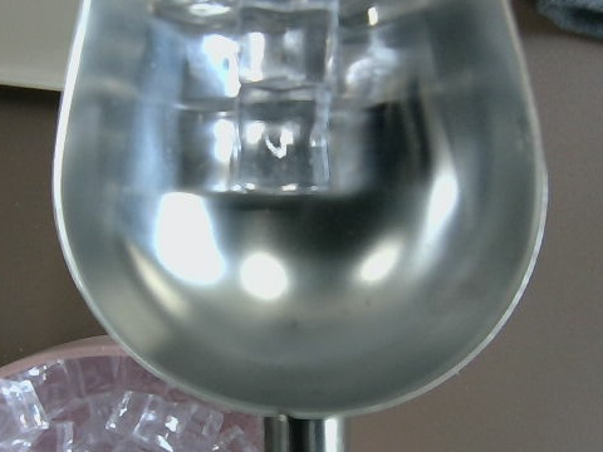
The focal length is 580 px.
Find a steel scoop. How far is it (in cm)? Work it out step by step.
Position in the image: (302, 188)
Opposite edges: (82, 291), (521, 291)
Size in the image = 521 - 82 = 439 px
True size: about 10.2 cm
Depth = focal length * true size / size in the image = 580 * 10.2 / 439 = 13.5 cm
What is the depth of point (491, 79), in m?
0.214
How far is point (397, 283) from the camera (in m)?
0.136
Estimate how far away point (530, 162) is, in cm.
18.3
